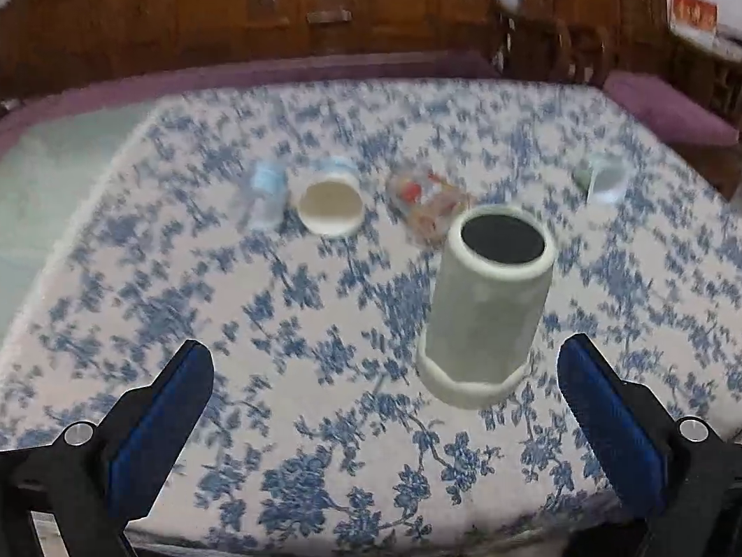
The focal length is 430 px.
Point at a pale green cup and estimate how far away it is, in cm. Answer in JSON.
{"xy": [486, 305], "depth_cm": 24.6}
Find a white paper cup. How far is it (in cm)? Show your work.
Location: (330, 203)
Opposite edges: (308, 231), (358, 183)
Apparent size = √((358 - 308)² + (231 - 183)²) = 69 px
Physical size ≈ 7.6 cm
Depth = focal length · physical size / apparent size = 430 · 7.6 / 69 = 47.4 cm
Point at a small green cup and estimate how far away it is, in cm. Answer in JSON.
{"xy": [601, 175], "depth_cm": 50.5}
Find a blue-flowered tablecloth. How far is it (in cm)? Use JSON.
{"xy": [262, 361], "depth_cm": 33.2}
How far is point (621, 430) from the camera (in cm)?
7.6
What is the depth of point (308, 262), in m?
0.43
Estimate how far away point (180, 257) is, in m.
0.43
